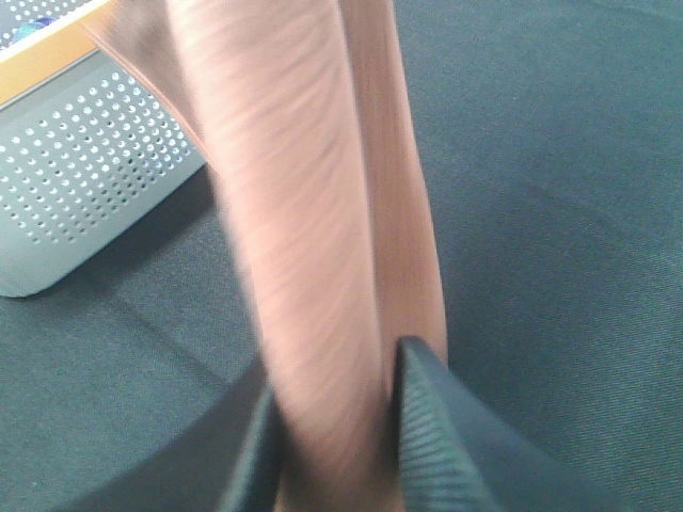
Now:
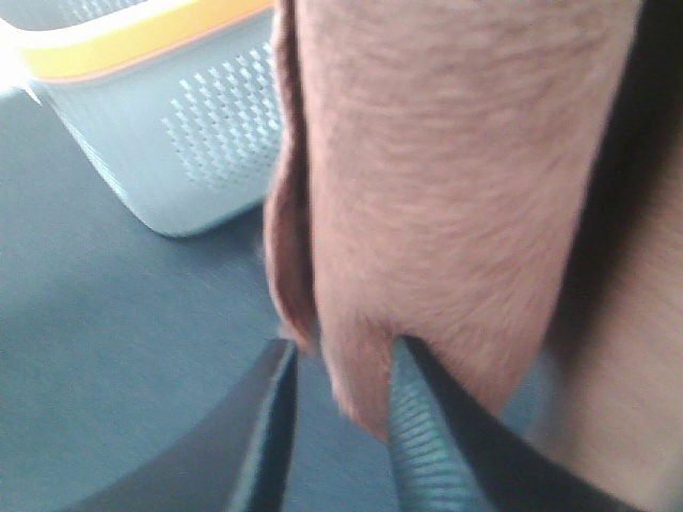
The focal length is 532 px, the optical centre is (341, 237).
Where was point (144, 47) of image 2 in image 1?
out of view
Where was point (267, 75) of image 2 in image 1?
[88, 127]
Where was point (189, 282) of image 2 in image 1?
[51, 337]
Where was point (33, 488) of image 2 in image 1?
out of view
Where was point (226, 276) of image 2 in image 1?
[89, 323]
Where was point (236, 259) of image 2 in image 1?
[96, 305]
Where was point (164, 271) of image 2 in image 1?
[23, 333]
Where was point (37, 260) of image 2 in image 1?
out of view
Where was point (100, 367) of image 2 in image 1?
out of view
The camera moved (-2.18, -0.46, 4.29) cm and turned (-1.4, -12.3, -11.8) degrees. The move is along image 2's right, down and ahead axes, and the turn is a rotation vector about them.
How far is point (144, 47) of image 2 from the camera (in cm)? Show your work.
Match in image 1: out of view, so can't triangulate
Depth by eye ≈ 26.6 cm
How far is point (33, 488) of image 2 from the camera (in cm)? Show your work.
Match in image 1: out of view, so can't triangulate
Depth by eye ≈ 30.6 cm
